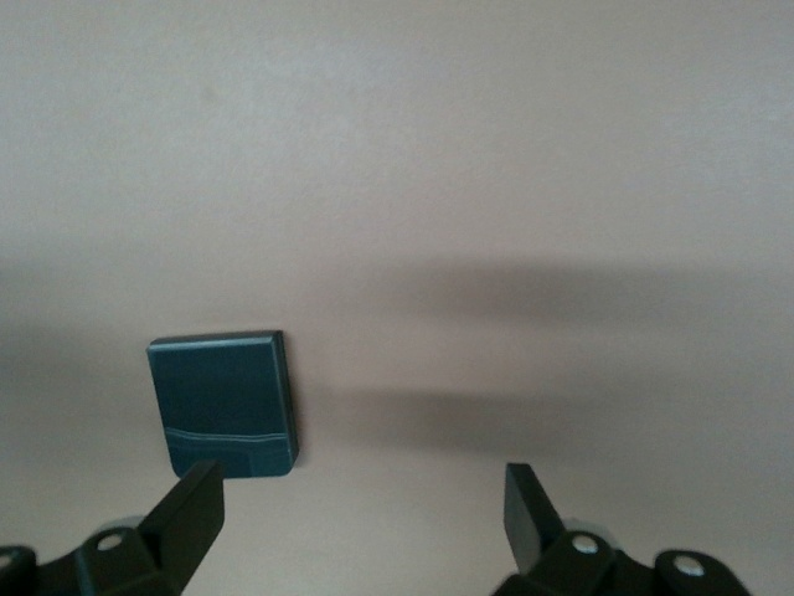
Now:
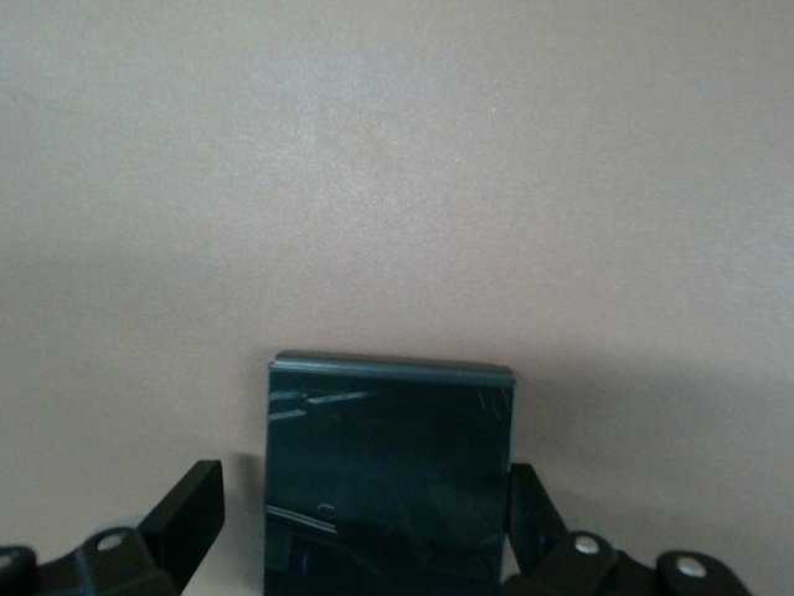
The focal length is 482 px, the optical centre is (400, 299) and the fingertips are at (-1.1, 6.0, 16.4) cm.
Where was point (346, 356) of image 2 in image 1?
[195, 337]
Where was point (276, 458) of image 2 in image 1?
[165, 407]
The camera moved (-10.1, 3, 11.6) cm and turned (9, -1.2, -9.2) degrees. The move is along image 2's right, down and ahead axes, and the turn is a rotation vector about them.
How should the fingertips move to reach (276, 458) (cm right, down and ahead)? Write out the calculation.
Same point in image 1: (165, 407)
Lens distortion: small
With the camera's turn undone = (165, 407) rotated by (-9, 1.2, 9.2) degrees = (147, 448)
Shift in x = 147 − 276 = -129 px
Pixels from centre = 147 − 400 = -253 px
Depth = (focal length × move right − pixels from centre × move ahead) / shift = (482 × (-10.1) − (-253) × 11.6) / (-129) = (-4868.2 − (-2934.8)) / (-129) = -1933.4 / (-129) = 15.0 cm
Right of the camera = (x − centre x) × depth / focal length = (276 − 400) × 15.0 / 482 = -3.9 cm
Down from the camera = (y − centre y) × depth / focal length = (458 − 299) × 15.0 / 482 = 4.9 cm
Offset = (right, down, depth) − fingertips = (-3.9, 4.9, 15.0) − (-1.1, 6.0, 16.4) = (-2.8, -1.1, -1.4) cm
If I closed now, would that point be between the fingertips? maybe
